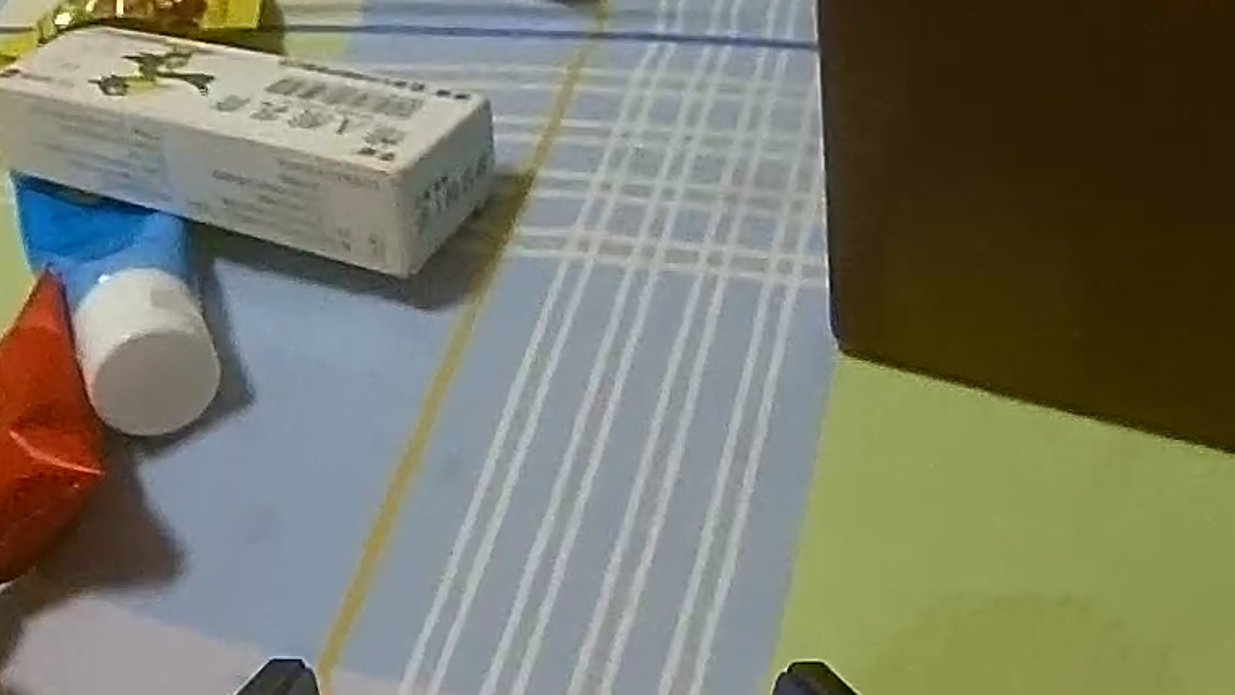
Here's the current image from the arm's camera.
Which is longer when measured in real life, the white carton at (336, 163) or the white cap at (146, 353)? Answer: white carton
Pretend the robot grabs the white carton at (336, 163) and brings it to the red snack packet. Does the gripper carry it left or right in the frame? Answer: left
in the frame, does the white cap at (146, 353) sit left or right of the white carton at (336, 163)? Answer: left
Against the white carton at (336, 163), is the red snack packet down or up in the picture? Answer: down
